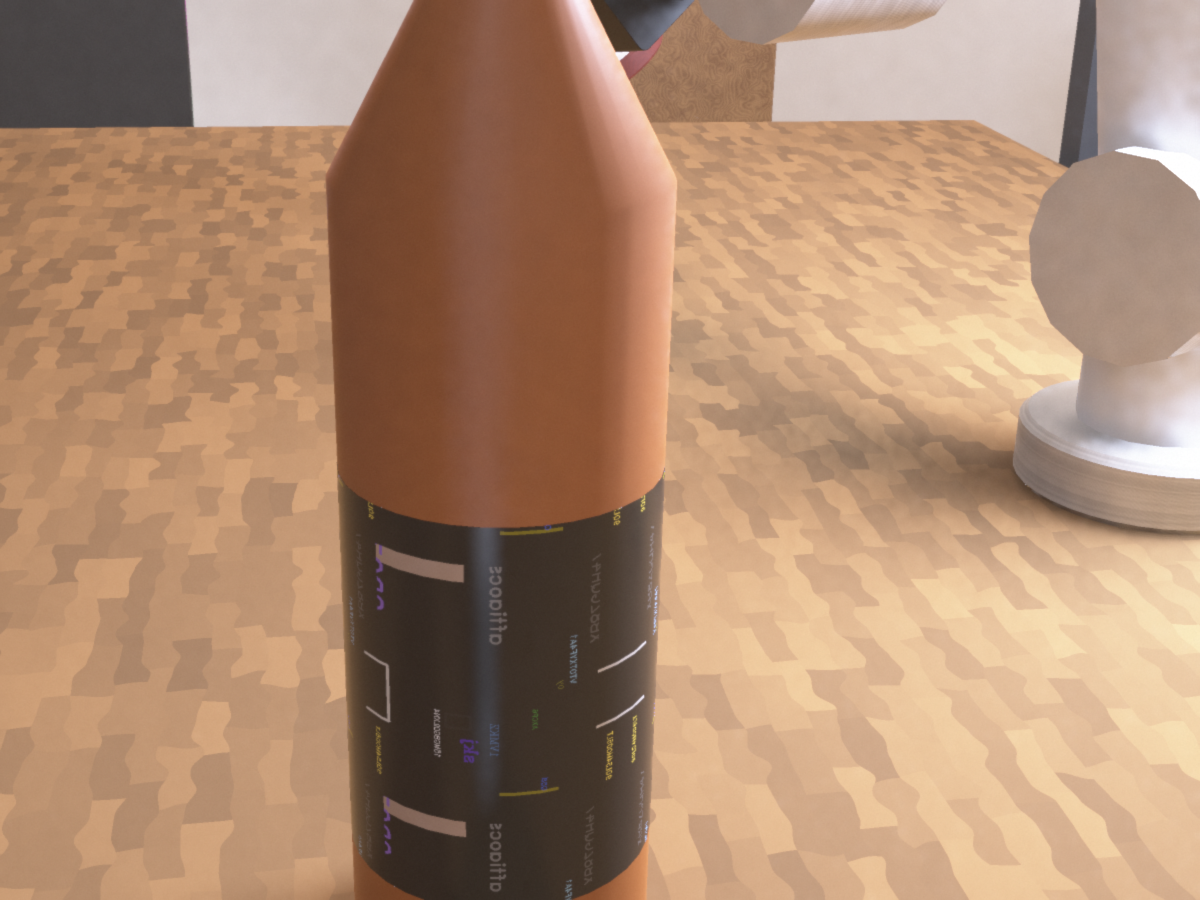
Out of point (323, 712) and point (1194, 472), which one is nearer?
point (323, 712)

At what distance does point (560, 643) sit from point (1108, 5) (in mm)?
484

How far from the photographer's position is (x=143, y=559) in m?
0.723

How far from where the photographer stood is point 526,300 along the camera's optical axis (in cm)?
37.8

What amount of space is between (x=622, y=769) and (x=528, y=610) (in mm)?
64

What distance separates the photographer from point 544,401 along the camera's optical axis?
1.273 feet

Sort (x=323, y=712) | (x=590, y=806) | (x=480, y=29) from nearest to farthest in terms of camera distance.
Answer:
(x=480, y=29) < (x=590, y=806) < (x=323, y=712)

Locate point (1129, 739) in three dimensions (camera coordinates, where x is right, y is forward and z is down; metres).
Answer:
(0.197, 0.605, 0.108)

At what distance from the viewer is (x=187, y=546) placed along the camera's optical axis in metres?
0.737

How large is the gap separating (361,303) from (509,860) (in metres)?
0.156

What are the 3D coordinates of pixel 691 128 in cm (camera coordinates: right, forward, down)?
(9.3, 165.7, -32.7)

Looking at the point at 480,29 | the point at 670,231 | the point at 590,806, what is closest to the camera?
the point at 480,29

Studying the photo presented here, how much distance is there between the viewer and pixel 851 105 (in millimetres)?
3726

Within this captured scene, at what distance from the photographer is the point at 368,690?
1.426ft

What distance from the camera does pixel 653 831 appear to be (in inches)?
21.46

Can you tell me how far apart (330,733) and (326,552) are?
15.2cm

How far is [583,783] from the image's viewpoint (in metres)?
0.435

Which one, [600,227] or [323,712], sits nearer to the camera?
[600,227]

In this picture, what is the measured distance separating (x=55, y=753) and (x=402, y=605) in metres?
0.229

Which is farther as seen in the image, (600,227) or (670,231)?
(670,231)

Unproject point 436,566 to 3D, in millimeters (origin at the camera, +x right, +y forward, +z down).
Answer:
(-41, 405, 29)

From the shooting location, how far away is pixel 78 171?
55.69 inches

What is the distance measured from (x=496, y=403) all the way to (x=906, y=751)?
0.276m
